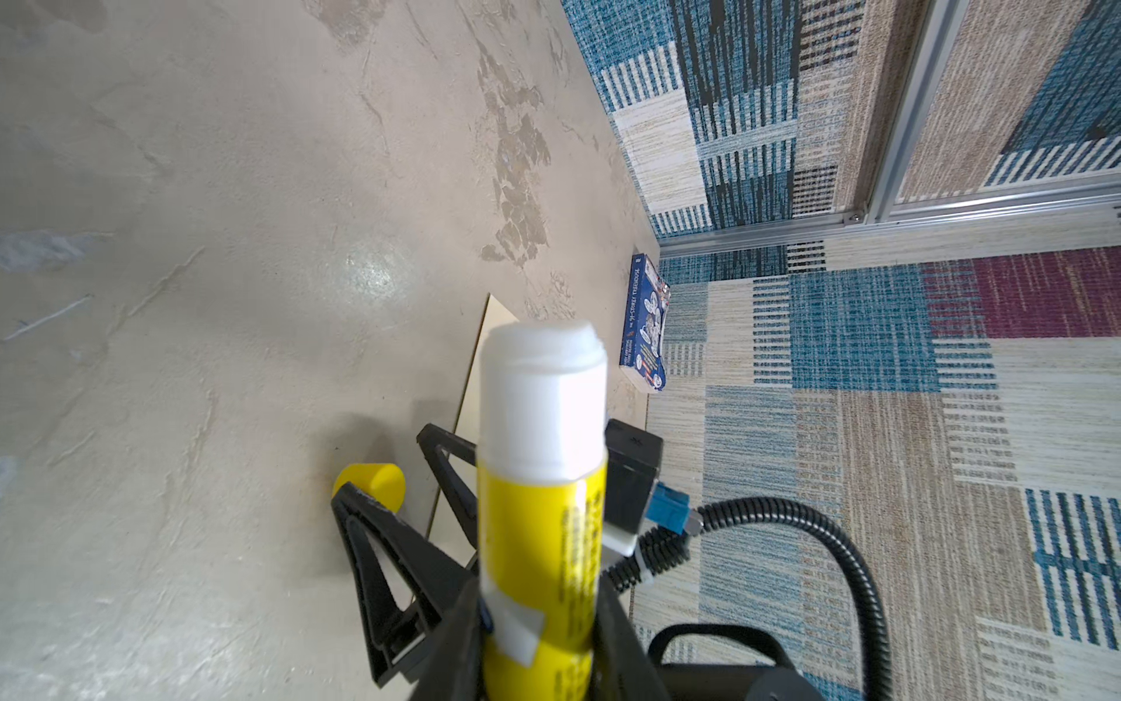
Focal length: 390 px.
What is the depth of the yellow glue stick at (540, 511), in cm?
7.2
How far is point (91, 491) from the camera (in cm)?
13.9
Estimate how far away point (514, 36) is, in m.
0.377
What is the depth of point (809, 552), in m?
0.611
